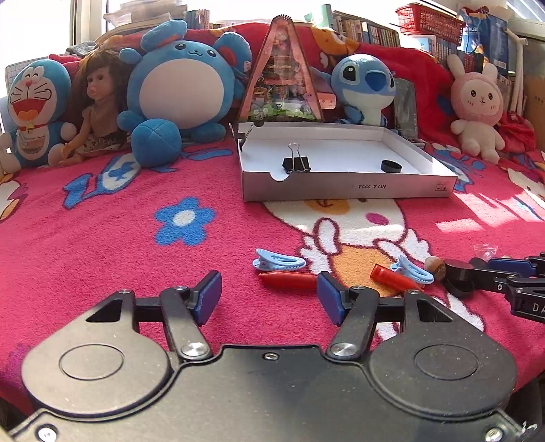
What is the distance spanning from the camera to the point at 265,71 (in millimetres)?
430

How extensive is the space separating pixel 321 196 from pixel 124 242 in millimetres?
208

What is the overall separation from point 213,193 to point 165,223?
0.070 meters

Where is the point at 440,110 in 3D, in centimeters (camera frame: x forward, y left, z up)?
(55.0, -47.4, 29.0)

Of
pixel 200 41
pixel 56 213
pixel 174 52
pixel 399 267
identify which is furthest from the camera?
pixel 200 41

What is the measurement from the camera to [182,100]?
0.374 m

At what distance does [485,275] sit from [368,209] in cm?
14.7

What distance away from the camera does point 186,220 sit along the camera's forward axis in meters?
0.240

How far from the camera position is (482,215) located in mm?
270

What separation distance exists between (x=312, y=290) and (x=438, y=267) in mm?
110

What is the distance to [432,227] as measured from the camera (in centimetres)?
24.5

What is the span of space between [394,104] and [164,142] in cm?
52.0

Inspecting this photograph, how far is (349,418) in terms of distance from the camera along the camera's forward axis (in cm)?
3.6

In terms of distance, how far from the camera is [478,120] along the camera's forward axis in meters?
0.470

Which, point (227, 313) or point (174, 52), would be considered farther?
point (174, 52)

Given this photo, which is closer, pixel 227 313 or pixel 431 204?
pixel 227 313

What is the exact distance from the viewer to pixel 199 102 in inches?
15.38

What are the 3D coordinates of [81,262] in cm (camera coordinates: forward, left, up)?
(18.0, 17.0, -4.4)

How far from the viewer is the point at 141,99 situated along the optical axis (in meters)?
0.352

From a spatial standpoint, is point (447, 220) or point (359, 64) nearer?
point (447, 220)

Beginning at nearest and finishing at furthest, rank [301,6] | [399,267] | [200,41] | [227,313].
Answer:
[227,313], [399,267], [200,41], [301,6]

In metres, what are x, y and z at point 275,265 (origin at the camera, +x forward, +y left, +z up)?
(0.185, -0.003, -0.038)

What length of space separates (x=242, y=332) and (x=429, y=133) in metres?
0.662
